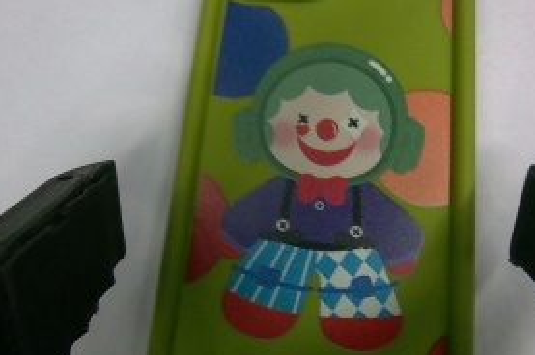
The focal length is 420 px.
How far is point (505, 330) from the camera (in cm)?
10.5
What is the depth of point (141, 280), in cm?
11.7
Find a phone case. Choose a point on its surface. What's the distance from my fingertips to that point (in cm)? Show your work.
Where the fingertips would meet: pixel (314, 194), depth ≈ 11.4 cm
Phone case: pixel (315, 305), depth ≈ 10.0 cm
Ahead = object depth - fingertip depth = 10.0 - 11.4 = -1.4 cm
Right of the fingertips ≈ -0.1 cm
Down from the fingertips ≈ 2.6 cm
Straight-line distance = √(ahead² + right² + down²) = √((-1.4)² + (-0.1)² + 2.6²) = 3.0 cm
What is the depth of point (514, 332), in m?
0.104
